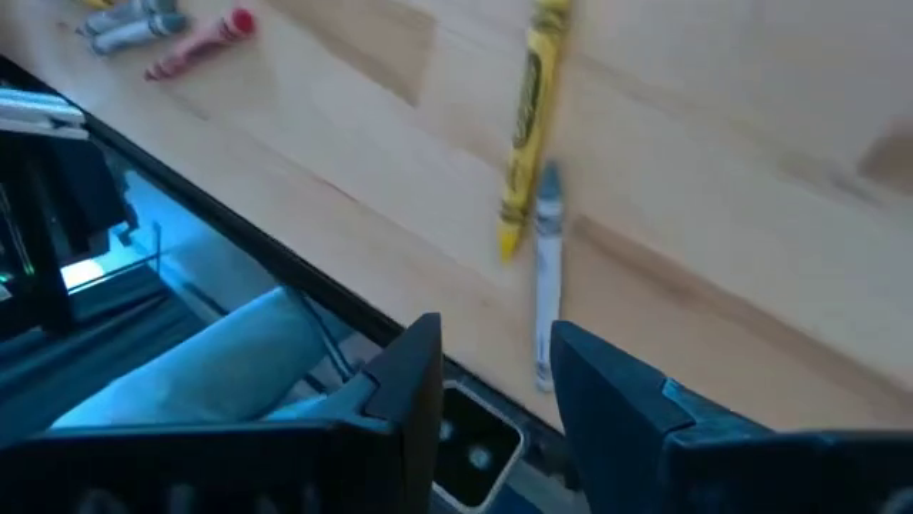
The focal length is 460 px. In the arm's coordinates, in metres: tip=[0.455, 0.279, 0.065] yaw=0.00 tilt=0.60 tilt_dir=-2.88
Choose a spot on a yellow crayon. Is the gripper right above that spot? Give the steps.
Yellow crayon: pixel (547, 30)
Going straight down, the gripper lands at: (601, 237)
Error right in the image ~ -0.023 m
Error up in the image ~ 0.062 m
Image right, in the arm's axes = (cos(yaw), sin(yaw)) = (cos(0.00), sin(0.00)) = (1.000, 0.000)
Image up, in the arm's axes = (-sin(yaw), cos(yaw)) = (0.000, 1.000)
Move = error right * image right + error up * image up = -0.023 * (1.000, 0.000) + 0.062 * (0.000, 1.000) = (-0.023, 0.062) m
New position = tip + move = (0.455, 0.279) + (-0.023, 0.062) = (0.432, 0.341) m
Distance to move = sqrt((-0.023)**2 + 0.062**2) = 0.066 m
Lined up (within 0.02 m)? 0.066 >= 0.02, so no
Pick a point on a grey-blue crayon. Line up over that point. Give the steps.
Grey-blue crayon: pixel (144, 30)
Going straight down, the gripper lands at: (601, 237)
Error right in the image ~ -0.231 m
Error up in the image ~ 0.056 m
Image right, in the arm's axes = (cos(yaw), sin(yaw)) = (cos(0.00), sin(0.00)) = (1.000, 0.000)
Image up, in the arm's axes = (-sin(yaw), cos(yaw)) = (0.000, 1.000)
Move = error right * image right + error up * image up = -0.231 * (1.000, 0.000) + 0.056 * (0.000, 1.000) = (-0.231, 0.056) m
New position = tip + move = (0.455, 0.279) + (-0.231, 0.056) = (0.224, 0.335) m
Distance to move = sqrt((-0.231)**2 + 0.056**2) = 0.238 m
Lined up before moving (within 0.02 m)? 0.238 >= 0.02, so no
